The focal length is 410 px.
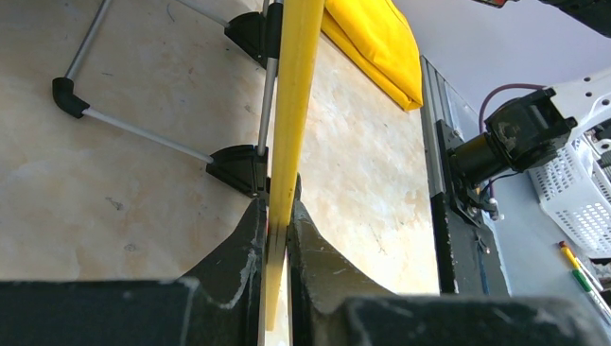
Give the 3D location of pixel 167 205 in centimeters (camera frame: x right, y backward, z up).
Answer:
(-8.3, -24.1, -2.0)

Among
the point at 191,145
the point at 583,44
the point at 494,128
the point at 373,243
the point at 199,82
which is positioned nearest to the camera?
the point at 191,145

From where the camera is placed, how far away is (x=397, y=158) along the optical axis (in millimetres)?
510

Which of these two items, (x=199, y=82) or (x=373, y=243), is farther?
(x=373, y=243)

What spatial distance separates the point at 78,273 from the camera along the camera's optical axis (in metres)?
0.187

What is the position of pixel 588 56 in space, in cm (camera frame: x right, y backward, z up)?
(53.4, -79.6, 22.2)

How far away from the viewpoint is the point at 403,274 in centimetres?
39.1

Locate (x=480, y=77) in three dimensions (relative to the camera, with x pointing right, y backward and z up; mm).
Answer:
(358, -854, 198)

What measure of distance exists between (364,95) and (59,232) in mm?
418

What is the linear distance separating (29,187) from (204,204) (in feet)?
0.331

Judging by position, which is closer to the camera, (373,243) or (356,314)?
(356,314)

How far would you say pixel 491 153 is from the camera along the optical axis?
57.6cm

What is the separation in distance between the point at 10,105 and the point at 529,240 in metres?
0.764

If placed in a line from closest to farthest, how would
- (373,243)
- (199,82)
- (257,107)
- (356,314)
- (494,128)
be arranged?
(356,314) → (199,82) → (257,107) → (373,243) → (494,128)

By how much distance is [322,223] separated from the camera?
1.115 ft

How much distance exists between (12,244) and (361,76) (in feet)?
1.540

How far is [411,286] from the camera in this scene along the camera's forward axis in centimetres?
39.1

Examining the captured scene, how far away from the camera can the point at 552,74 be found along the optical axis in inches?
32.70

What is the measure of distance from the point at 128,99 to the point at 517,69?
0.804 m

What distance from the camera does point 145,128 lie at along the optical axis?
255 millimetres

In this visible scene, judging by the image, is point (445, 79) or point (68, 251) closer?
point (68, 251)

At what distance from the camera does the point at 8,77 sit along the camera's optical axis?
20.5 cm
